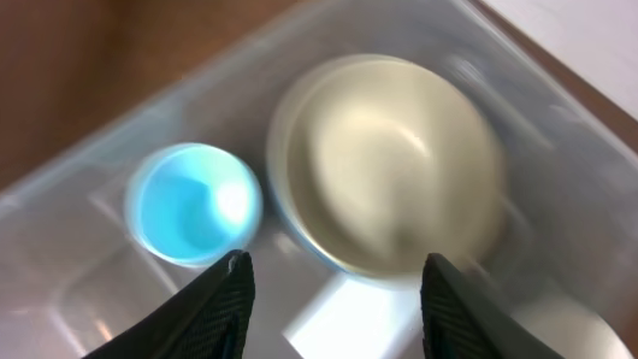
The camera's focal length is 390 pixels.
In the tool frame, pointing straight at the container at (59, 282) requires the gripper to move down.
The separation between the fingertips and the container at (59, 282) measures 308 mm.
